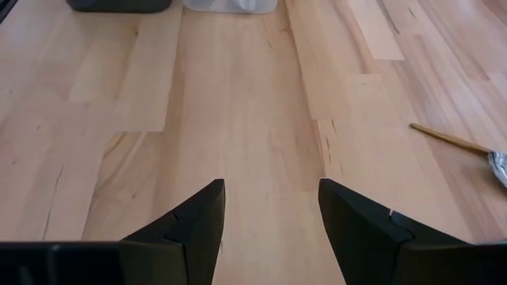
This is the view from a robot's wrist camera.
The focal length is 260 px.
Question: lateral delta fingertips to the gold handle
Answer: Just about 18.8 centimeters to the right.

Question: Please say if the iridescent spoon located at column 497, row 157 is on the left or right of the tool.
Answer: Hmm, right.

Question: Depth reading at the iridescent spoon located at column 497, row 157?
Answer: I'd estimate 22.6 centimeters.

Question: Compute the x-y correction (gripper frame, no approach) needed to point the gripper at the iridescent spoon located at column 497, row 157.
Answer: It's 20.8 centimeters to the right and 3.6 centimeters down in the gripper's frame.

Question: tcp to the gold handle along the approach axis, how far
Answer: 14.5 centimeters in the pointing direction.

